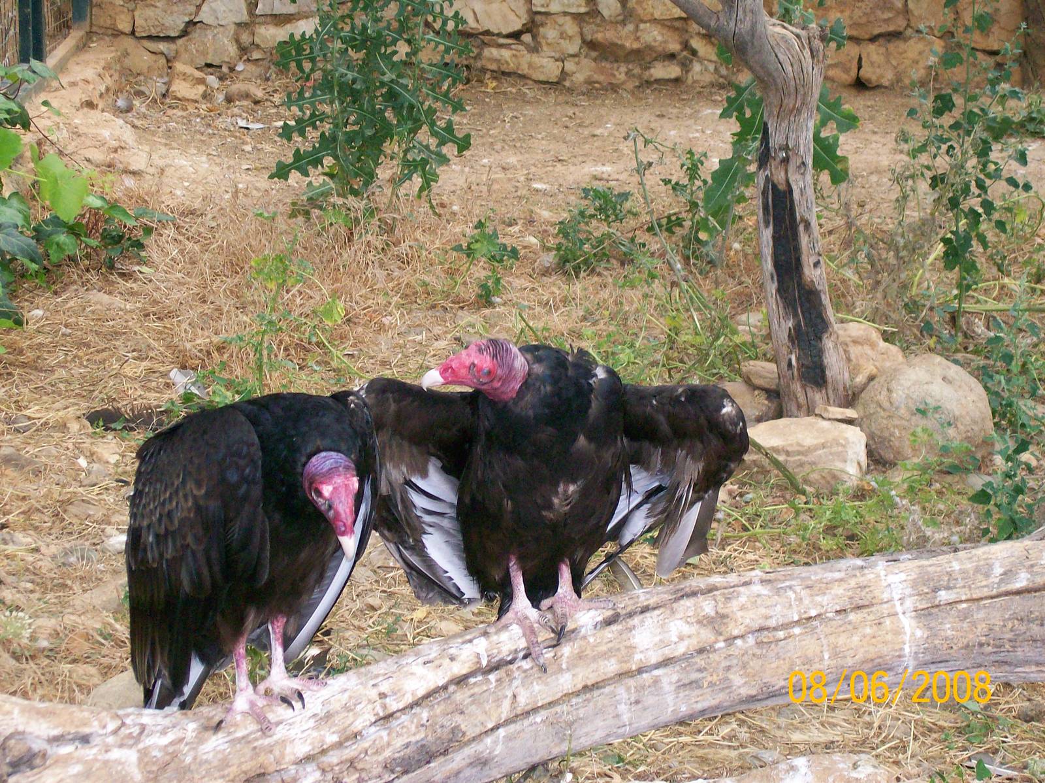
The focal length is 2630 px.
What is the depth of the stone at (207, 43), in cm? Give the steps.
Opposite edges: (175, 52), (240, 52)
Real size ≈ 20.1 cm
Size in pixels = 240 − 175 = 65 px
Depth = focal length × real size / size in pixels = 2630 × 20.1 / 65 = 813.3 cm
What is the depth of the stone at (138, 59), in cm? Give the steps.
Opposite edges: (114, 43), (167, 72)
Real size ≈ 19.4 cm
Size in pixels = √((167 − 114)² + (72 − 43)²) = 60 px
Depth = focal length × real size / size in pixels = 2630 × 19.4 / 60 = 850.4 cm
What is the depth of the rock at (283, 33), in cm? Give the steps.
Opposite edges: (253, 36), (314, 29)
Real size ≈ 19.8 cm
Size in pixels = √((314 − 253)² + (36 − 29)²) = 61 px
Depth = focal length × real size / size in pixels = 2630 × 19.8 / 61 = 853.7 cm
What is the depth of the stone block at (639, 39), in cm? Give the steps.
Opposite edges: (584, 42), (685, 41)
Real size ≈ 31.7 cm
Size in pixels = √((685 − 584)² + (42 − 41)²) = 101 px
Depth = focal length × real size / size in pixels = 2630 × 31.7 / 101 = 825.5 cm
